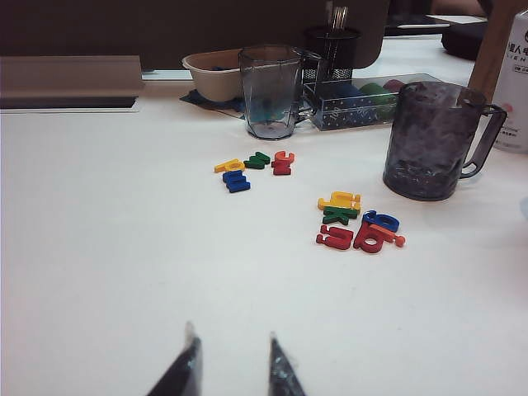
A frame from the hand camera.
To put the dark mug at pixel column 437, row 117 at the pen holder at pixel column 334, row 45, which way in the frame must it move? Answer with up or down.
up
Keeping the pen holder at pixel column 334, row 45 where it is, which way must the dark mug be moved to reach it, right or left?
left
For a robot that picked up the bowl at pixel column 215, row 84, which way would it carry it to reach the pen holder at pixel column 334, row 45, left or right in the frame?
right
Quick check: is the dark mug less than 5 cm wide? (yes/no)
no
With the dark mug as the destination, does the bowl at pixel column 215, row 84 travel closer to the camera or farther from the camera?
closer
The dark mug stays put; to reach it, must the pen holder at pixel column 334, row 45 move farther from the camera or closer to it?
closer
